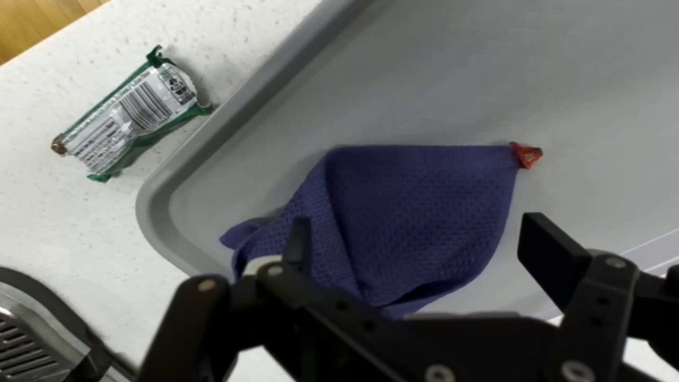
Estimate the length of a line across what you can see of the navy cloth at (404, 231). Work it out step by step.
True span ~ 21.6 cm
Opposite edges: (226, 232), (502, 231)
Span in the image = sqrt((502 - 226)**2 + (232 - 231)**2) = 276 px
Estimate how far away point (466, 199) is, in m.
0.258
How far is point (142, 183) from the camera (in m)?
0.312
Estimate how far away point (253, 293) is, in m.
0.111
